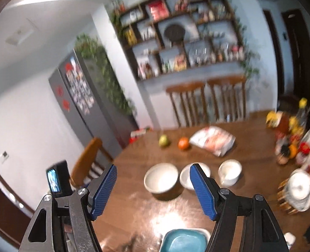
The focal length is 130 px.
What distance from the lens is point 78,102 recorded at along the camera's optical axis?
134.1 centimetres

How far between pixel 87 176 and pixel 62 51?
2181 mm

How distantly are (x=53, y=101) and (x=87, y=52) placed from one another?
969mm

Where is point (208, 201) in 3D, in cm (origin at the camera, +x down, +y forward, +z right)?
(5.3, 7.5, 3.9)

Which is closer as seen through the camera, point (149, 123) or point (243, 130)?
point (243, 130)

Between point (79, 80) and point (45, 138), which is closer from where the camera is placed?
point (79, 80)

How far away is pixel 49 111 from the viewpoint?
143.3cm

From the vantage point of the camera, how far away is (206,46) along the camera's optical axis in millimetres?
1115

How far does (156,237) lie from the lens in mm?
305

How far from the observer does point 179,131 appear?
2.657 feet

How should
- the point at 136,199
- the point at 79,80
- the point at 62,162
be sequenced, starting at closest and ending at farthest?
the point at 62,162
the point at 136,199
the point at 79,80

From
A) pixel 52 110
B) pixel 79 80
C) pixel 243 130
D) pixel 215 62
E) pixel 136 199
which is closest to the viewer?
pixel 136 199

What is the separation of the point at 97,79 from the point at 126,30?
0.702 meters

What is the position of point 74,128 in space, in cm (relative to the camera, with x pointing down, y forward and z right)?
(2.7, 166.5, -120.2)

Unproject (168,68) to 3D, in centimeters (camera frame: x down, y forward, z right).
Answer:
(-64.3, 134.0, 14.4)

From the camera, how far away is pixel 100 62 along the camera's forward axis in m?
1.267

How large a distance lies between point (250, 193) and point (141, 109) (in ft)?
4.973

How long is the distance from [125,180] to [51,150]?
1.605 m

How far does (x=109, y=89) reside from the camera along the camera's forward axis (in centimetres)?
140.3

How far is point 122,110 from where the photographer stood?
157.9cm

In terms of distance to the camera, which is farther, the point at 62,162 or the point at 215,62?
the point at 215,62

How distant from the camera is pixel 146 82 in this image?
1.614 meters

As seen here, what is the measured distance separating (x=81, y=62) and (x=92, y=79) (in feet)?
0.805
